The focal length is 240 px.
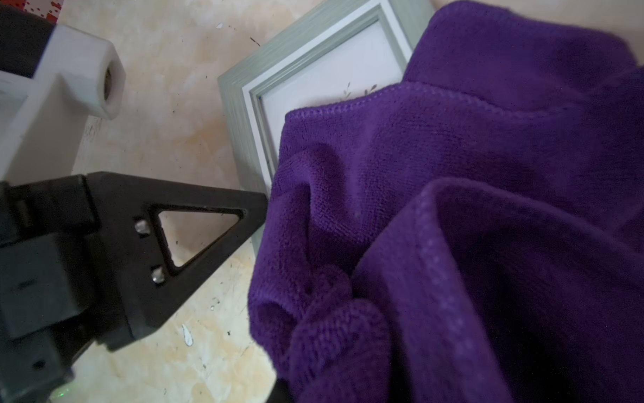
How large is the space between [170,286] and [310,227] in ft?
0.233

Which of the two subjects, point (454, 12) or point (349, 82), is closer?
point (454, 12)

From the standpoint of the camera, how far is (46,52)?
0.109 metres

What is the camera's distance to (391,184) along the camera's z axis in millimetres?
106

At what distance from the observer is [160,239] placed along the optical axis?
0.375ft

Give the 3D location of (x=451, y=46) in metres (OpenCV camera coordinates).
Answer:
(0.061, -0.067, 0.111)

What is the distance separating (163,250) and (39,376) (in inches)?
2.02

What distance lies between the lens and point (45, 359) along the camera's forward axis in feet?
0.248

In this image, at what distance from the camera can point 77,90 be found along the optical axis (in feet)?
0.382

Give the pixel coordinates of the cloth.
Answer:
(457, 176)

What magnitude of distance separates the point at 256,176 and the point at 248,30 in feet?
0.402

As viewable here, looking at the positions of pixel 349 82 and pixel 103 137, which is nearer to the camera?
pixel 349 82

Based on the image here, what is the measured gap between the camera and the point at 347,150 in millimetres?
125

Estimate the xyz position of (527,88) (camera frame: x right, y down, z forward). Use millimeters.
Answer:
(88, -45, 103)

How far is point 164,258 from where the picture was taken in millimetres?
113

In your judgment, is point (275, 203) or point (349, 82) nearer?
point (275, 203)

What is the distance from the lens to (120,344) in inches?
3.84

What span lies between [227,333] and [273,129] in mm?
145
